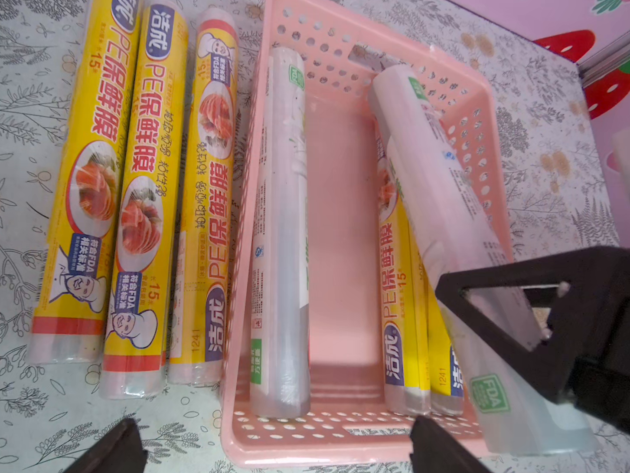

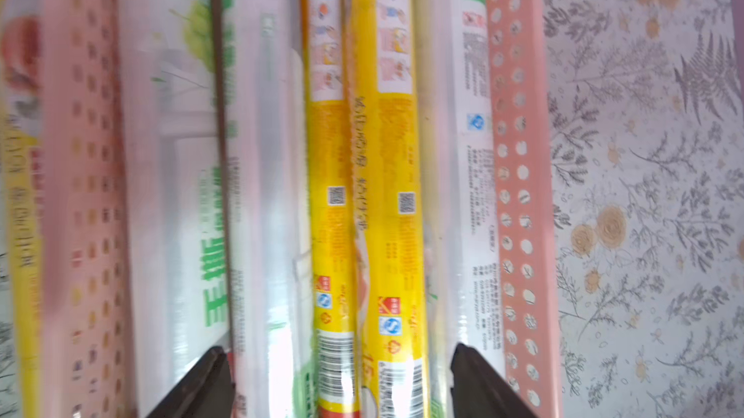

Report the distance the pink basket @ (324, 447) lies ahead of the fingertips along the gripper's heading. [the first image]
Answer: 4.9 centimeters.
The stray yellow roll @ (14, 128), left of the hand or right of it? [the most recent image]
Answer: Left.
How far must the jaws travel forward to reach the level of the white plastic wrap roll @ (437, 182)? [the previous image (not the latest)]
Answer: 15.7 centimeters.
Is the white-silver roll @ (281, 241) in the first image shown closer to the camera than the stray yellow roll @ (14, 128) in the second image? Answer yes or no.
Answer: No.
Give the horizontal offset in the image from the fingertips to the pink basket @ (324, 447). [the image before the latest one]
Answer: 2.6 centimeters to the right.
